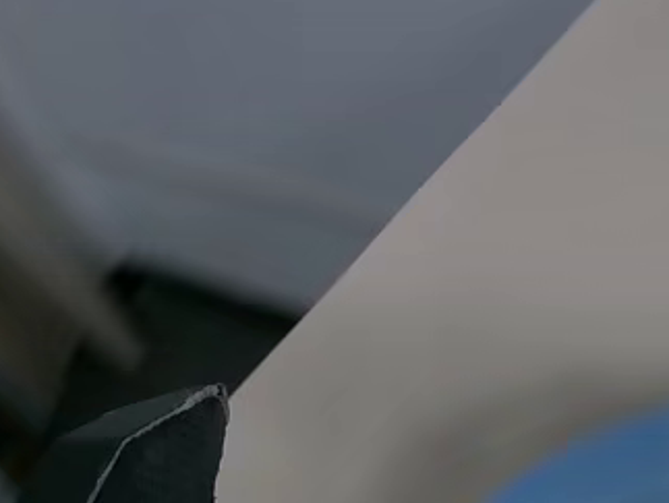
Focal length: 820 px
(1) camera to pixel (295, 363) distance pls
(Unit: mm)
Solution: Around 251 mm.
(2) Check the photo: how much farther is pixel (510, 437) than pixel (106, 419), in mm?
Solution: Around 122 mm.
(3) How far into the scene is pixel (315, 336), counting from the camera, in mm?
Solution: Around 259 mm.
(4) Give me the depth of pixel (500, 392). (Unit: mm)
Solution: Around 221 mm.
